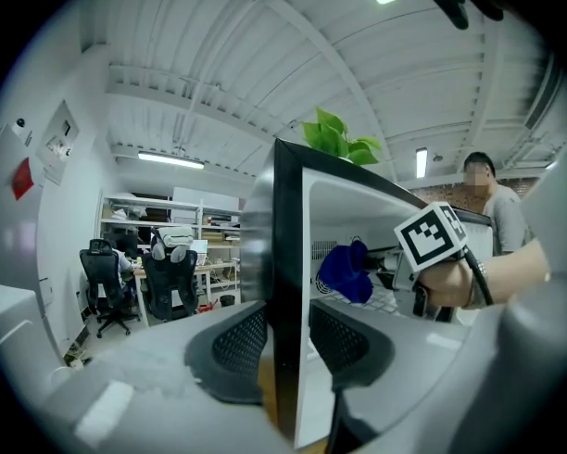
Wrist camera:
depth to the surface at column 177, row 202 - 2.522 m.
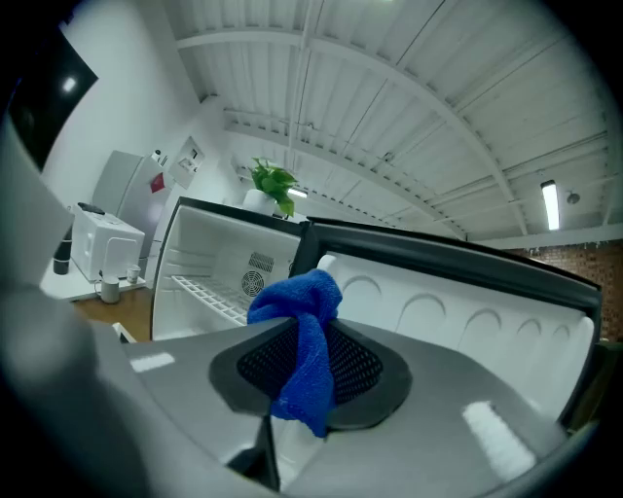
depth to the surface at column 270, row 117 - 1.734 m.
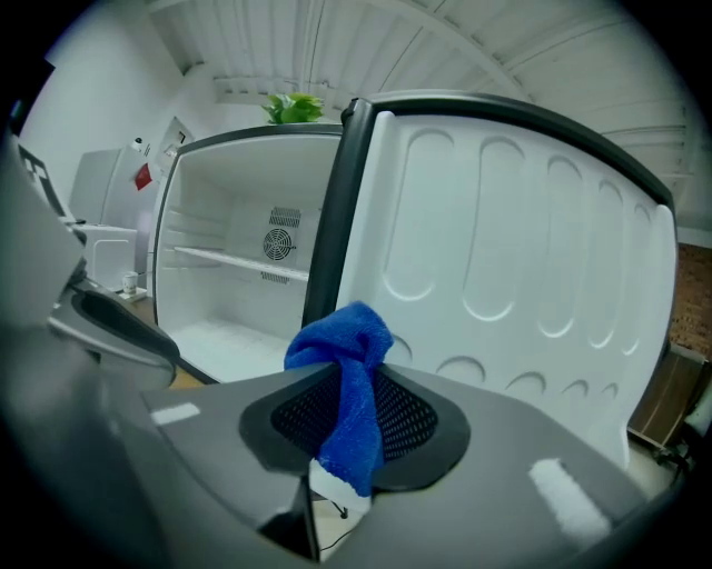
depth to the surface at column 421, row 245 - 0.123 m.
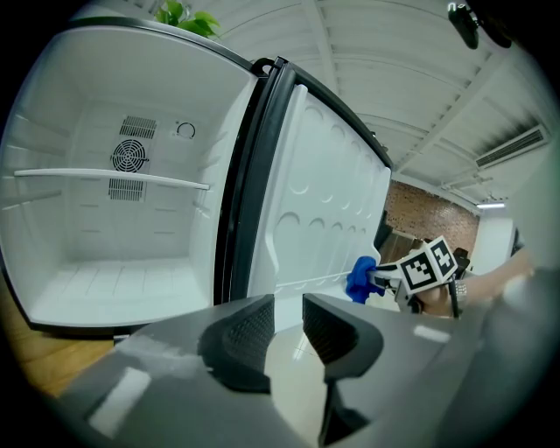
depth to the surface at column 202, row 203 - 0.215 m.
